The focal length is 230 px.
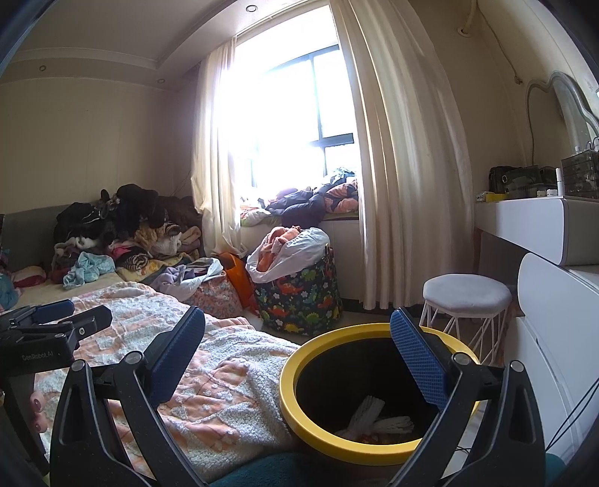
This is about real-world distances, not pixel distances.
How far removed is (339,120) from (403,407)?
2.393 m

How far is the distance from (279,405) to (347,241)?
128.2cm

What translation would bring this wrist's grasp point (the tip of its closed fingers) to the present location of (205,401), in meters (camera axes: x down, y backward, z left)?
(0.166, -0.102, 0.121)

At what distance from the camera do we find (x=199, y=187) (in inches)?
79.51

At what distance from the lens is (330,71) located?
6.602ft

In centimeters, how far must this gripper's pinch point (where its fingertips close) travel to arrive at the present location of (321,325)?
122.4

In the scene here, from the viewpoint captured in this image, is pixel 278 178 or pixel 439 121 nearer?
pixel 439 121

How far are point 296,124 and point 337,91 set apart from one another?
0.611m

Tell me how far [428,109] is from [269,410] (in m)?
1.424

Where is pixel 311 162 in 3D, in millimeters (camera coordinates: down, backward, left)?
(-896, -2334, -143)

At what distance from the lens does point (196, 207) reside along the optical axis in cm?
201.6

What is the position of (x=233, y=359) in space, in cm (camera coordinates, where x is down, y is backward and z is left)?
(18.3, -32.7, 10.3)

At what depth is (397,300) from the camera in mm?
1249

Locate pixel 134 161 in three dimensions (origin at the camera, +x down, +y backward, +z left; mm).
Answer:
(-981, -2038, 1890)

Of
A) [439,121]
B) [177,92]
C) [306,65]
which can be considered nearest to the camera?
[439,121]

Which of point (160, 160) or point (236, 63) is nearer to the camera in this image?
point (236, 63)

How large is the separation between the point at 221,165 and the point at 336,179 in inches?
37.16

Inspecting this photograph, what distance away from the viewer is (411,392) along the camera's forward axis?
31.7cm

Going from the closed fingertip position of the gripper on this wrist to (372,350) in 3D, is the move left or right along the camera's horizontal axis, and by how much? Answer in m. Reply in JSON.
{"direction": "right", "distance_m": 0.131}

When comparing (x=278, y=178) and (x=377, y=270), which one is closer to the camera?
(x=377, y=270)

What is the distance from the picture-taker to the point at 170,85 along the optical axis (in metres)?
2.150

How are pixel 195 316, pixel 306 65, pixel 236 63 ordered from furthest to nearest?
pixel 306 65, pixel 236 63, pixel 195 316

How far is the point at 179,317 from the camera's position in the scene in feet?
1.537

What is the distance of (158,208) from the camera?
1.591 meters

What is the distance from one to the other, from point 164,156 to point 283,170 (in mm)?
1526

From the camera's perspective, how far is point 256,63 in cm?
218.8

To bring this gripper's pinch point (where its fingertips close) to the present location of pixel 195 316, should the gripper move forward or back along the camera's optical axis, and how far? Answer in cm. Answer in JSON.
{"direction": "back", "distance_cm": 2.9}
